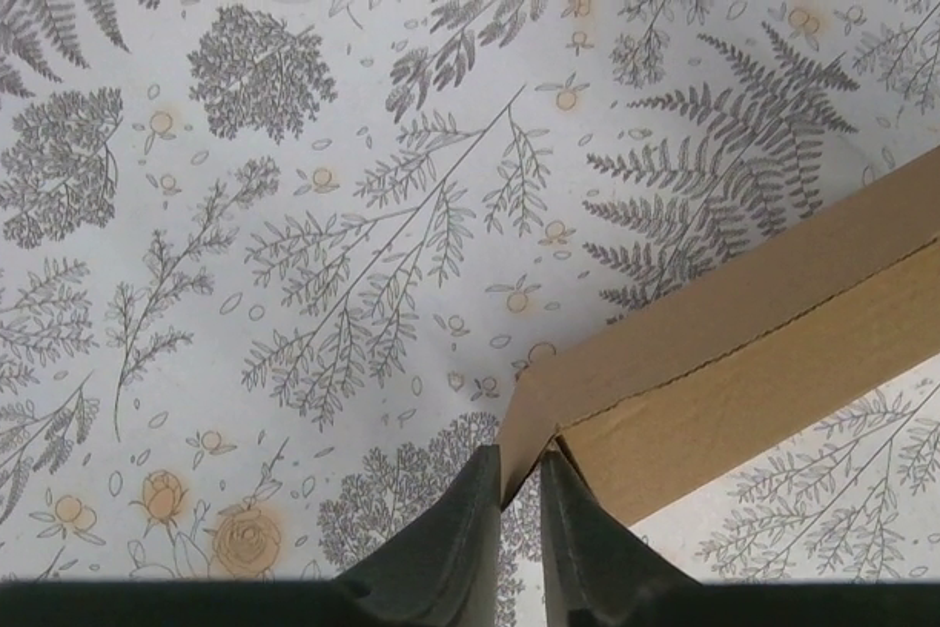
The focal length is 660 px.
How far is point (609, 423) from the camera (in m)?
0.175
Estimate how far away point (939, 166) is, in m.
0.184
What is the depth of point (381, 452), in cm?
26.8
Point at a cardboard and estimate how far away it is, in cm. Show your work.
Position in the image: (662, 429)
Opposite edges: (807, 220), (893, 377)
Span in pixels = sqrt((893 - 807)^2 + (377 - 220)^2) = 179 px
True span ≈ 5.2 cm
Depth = focal length * true span / span in pixels = 660 * 5.2 / 179 = 19.2 cm
